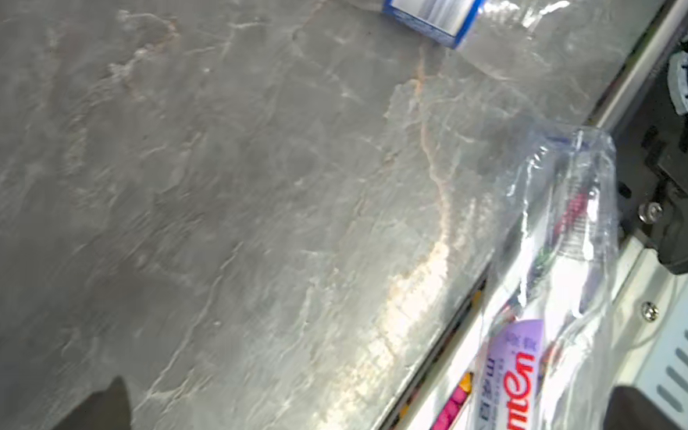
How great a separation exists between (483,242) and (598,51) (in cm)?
12.9

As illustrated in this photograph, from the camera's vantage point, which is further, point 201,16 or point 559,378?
point 201,16

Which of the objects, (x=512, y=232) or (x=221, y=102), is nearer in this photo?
(x=221, y=102)

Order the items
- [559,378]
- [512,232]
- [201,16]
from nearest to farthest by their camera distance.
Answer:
[559,378]
[201,16]
[512,232]

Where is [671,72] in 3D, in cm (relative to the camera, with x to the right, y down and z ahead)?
(18.4, -7.5, 28.4)

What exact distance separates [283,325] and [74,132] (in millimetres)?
126

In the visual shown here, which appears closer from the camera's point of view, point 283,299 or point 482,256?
point 283,299

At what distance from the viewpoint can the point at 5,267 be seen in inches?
9.10

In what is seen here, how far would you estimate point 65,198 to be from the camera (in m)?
0.236

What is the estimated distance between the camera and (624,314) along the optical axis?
0.950 feet

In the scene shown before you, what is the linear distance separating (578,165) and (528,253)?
0.146 ft

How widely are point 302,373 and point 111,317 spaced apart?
88 millimetres

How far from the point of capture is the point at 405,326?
26.6 centimetres

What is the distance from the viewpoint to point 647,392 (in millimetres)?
292

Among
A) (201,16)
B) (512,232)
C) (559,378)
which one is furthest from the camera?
(512,232)

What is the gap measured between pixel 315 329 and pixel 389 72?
0.411 ft

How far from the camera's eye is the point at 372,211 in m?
0.265

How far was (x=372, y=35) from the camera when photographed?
0.879 feet

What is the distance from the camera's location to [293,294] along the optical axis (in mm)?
255

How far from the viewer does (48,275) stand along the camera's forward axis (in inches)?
9.23

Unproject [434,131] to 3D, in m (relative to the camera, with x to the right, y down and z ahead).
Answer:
(0.048, -0.042, 0.273)

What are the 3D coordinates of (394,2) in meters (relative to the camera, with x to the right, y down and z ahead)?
(0.024, -0.093, 0.233)

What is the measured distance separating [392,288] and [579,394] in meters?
0.089
